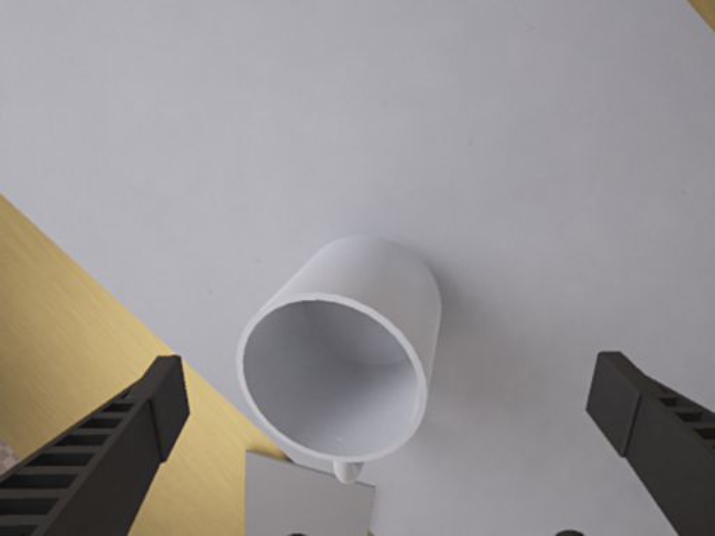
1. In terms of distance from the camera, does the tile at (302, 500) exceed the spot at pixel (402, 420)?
yes
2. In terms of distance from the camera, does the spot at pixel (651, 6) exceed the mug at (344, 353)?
no
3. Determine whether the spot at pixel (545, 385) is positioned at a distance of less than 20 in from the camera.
yes
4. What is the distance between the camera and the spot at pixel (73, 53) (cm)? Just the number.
24.7
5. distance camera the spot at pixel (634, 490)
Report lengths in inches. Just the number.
10.2
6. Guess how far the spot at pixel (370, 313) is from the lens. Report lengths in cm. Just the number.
17.1
